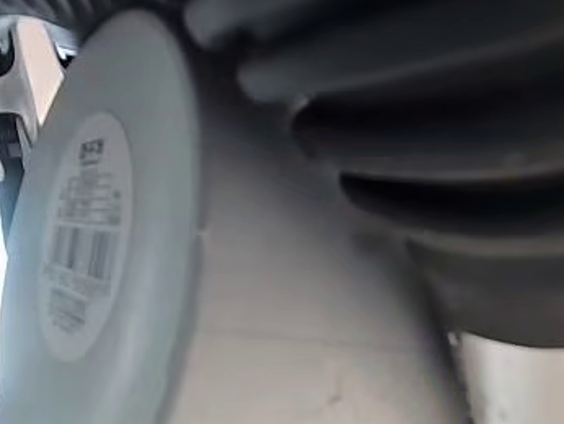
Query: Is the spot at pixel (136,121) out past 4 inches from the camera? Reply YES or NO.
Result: NO
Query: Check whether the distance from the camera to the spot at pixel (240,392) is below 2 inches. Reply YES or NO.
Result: NO
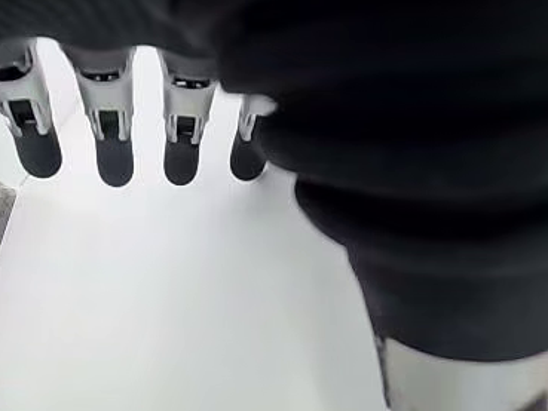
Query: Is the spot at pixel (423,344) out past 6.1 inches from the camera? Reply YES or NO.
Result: NO
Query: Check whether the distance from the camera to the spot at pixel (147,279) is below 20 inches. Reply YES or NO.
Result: YES
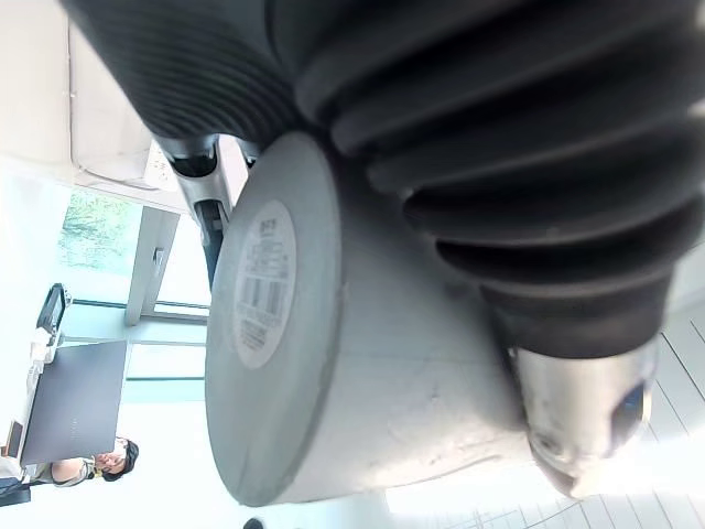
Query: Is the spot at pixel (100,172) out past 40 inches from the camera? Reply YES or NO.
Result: NO
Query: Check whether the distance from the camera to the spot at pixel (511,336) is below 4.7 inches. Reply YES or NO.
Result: YES
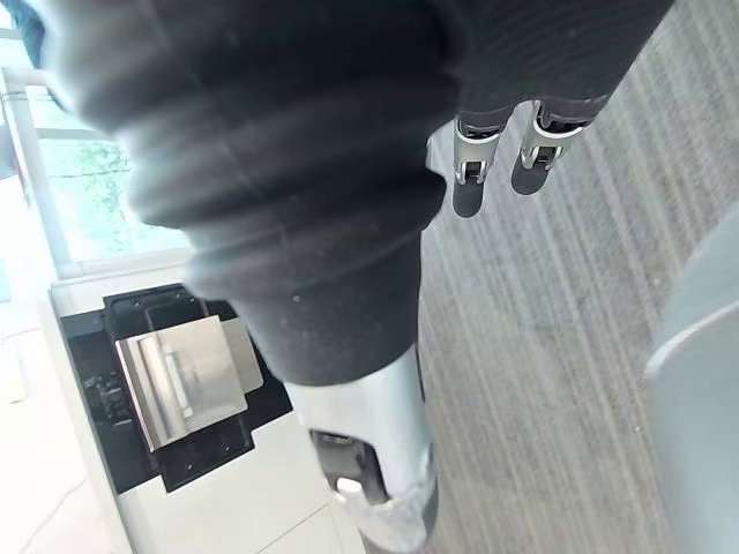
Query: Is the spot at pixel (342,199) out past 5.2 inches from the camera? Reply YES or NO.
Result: NO
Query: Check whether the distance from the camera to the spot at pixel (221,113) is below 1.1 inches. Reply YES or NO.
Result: NO
